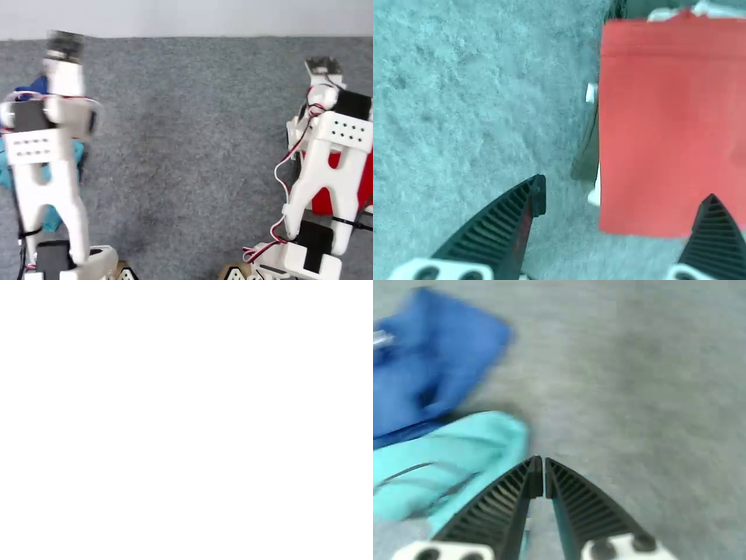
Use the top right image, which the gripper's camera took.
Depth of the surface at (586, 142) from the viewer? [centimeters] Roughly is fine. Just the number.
22
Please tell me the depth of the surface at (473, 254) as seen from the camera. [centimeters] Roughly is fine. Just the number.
8
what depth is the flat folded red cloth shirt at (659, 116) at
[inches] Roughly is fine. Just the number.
7
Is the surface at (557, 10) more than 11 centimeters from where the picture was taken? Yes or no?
Yes
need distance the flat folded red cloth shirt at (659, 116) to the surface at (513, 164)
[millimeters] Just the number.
136
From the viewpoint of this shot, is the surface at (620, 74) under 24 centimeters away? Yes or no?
Yes
